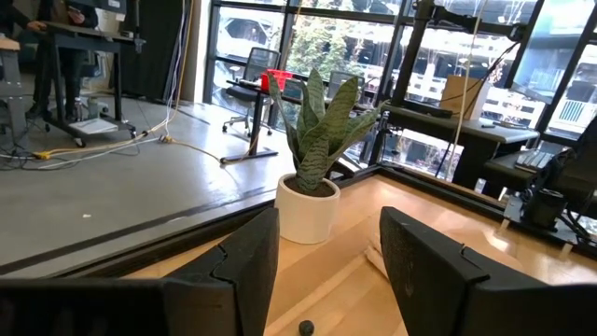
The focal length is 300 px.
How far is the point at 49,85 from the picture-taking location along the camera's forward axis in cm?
282.2

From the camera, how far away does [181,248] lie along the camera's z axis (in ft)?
1.215

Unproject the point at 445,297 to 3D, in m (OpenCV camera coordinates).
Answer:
(0.031, 0.027, 0.065)

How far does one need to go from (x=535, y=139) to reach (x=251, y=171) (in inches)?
86.40

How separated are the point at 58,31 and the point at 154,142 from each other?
1.179 meters

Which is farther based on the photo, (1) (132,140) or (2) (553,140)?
(1) (132,140)

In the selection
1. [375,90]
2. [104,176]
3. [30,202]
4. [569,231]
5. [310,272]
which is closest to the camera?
[310,272]

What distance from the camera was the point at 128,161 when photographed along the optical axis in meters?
2.596

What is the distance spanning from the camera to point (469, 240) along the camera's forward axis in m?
0.525

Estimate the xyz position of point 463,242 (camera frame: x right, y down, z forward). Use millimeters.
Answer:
(278, 123, 516)

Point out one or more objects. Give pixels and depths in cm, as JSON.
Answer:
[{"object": "potted plant", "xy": [312, 177], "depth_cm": 44.3}]

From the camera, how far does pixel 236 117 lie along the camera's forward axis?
413.5cm

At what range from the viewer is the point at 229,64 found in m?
4.571

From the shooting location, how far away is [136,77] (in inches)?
166.28

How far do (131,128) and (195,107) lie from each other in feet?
5.983

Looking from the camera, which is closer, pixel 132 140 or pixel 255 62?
pixel 132 140

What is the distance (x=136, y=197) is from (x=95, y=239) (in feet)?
1.751

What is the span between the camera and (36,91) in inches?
110.62
